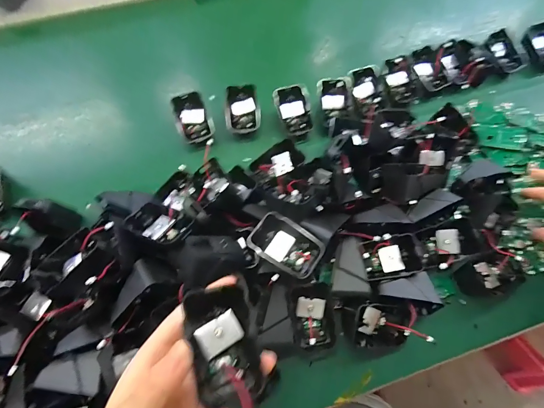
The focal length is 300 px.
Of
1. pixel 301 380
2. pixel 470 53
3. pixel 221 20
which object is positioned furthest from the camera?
pixel 221 20

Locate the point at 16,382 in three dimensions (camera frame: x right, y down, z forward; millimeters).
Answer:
(-235, 165, 279)

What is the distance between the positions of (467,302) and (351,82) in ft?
1.063

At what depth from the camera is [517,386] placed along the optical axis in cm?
94.5

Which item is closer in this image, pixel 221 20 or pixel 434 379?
pixel 221 20

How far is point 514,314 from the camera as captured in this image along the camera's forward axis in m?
0.347

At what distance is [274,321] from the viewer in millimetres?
303

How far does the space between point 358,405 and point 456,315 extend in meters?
0.172

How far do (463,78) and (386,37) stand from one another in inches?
10.81

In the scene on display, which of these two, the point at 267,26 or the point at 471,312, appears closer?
the point at 471,312

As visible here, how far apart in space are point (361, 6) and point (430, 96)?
313mm

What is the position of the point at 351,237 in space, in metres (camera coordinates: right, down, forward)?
(0.088, 0.037, 0.334)

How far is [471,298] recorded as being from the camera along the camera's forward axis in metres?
0.348

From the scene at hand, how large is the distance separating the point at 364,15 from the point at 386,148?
0.439 meters

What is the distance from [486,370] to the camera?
0.950 meters

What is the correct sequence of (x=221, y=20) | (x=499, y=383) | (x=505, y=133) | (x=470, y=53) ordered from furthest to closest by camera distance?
1. (x=499, y=383)
2. (x=221, y=20)
3. (x=470, y=53)
4. (x=505, y=133)

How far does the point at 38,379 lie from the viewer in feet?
0.921

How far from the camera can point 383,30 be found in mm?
673

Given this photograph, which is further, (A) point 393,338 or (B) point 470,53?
(B) point 470,53

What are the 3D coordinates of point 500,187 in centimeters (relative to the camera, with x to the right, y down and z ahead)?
(29.0, -2.1, 38.5)

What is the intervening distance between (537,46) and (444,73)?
0.179 meters

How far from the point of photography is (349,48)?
2.286ft

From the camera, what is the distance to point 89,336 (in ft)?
0.975
